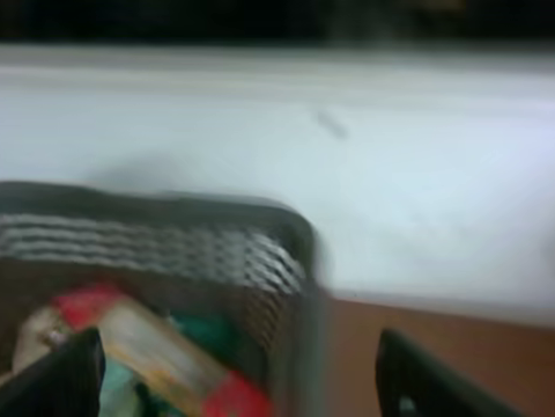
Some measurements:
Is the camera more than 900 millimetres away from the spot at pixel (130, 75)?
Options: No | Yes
No

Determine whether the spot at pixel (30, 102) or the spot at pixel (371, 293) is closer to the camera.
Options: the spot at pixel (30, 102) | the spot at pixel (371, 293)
the spot at pixel (30, 102)

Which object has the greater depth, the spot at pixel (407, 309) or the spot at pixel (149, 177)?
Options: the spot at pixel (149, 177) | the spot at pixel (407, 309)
the spot at pixel (407, 309)

